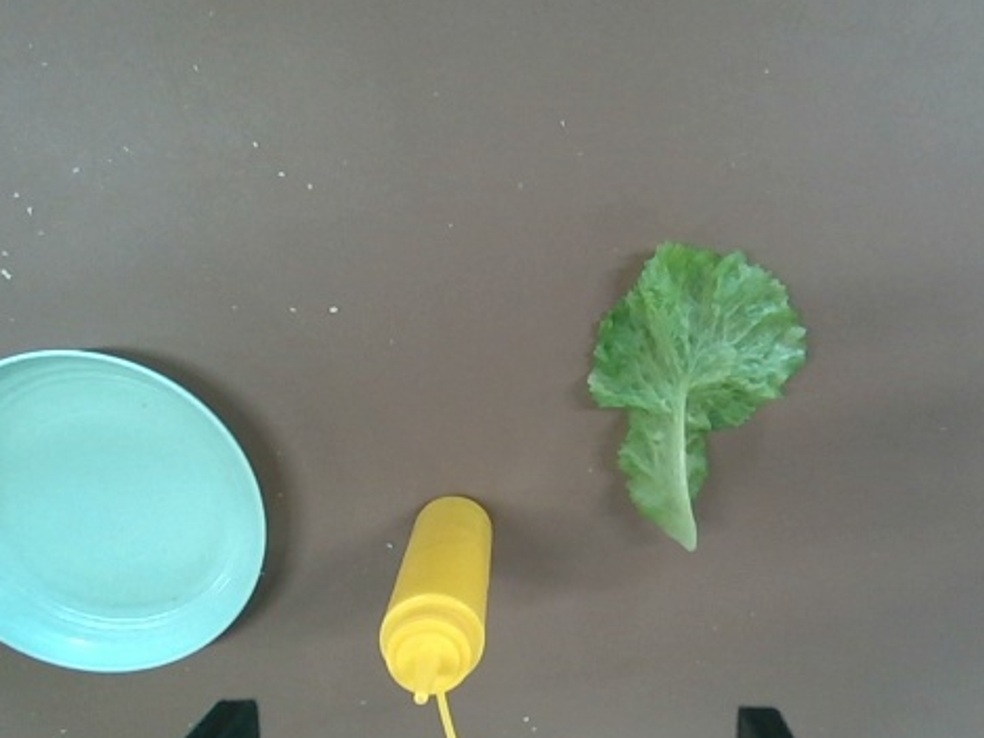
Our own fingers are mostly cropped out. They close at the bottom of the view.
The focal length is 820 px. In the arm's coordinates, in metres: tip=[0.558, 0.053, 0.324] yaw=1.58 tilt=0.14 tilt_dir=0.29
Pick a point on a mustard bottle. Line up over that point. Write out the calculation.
Mustard bottle: at (439, 598)
Spot straight below the gripper: (513, 394)
Error right in the picture ≈ -0.035 m
Error up in the picture ≈ -0.064 m
Picture right, in the arm's axes = (cos(yaw), sin(yaw)) = (cos(1.58), sin(1.58)) = (-0.009, 1.000)
Picture up, in the arm's axes = (-sin(yaw), cos(yaw)) = (-1.000, -0.009)
Move = error right * picture right + error up * picture up = -0.035 * (-0.009, 1.000) + (-0.064) * (-1.000, -0.009) = (0.064, -0.034) m
New position = tip + move = (0.558, 0.053) + (0.064, -0.034) = (0.622, 0.019) m
Distance to move = sqrt(0.064^2 + (-0.034)^2) = 0.072 m
Lined up to begin with (within 0.02 m)? 0.072 >= 0.02, so no
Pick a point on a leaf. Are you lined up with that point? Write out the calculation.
Leaf: at (701, 346)
Spot straight below the gripper: (513, 394)
Error right in the picture ≈ 0.107 m
Error up in the picture ≈ 0.029 m
Picture right, in the arm's axes = (cos(yaw), sin(yaw)) = (cos(1.58), sin(1.58)) = (-0.009, 1.000)
Picture up, in the arm's axes = (-sin(yaw), cos(yaw)) = (-1.000, -0.009)
Move = error right * picture right + error up * picture up = 0.107 * (-0.009, 1.000) + 0.029 * (-1.000, -0.009) = (-0.030, 0.107) m
New position = tip + move = (0.558, 0.053) + (-0.030, 0.107) = (0.528, 0.160) m
Distance to move = sqrt((-0.030)^2 + 0.107^2) = 0.111 m
Lined up (within 0.02 m)? 0.111 >= 0.02, so no
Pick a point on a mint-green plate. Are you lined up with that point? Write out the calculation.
Mint-green plate: at (84, 508)
Spot straight below the gripper: (513, 394)
Error right in the picture ≈ -0.257 m
Error up in the picture ≈ -0.062 m
Picture right, in the arm's axes = (cos(yaw), sin(yaw)) = (cos(1.58), sin(1.58)) = (-0.009, 1.000)
Picture up, in the arm's axes = (-sin(yaw), cos(yaw)) = (-1.000, -0.009)
Move = error right * picture right + error up * picture up = -0.257 * (-0.009, 1.000) + (-0.062) * (-1.000, -0.009) = (0.064, -0.256) m
New position = tip + move = (0.558, 0.053) + (0.064, -0.256) = (0.622, -0.203) m
Distance to move = sqrt(0.064^2 + (-0.256)^2) = 0.264 m
Lined up (within 0.02 m)? 0.264 >= 0.02, so no
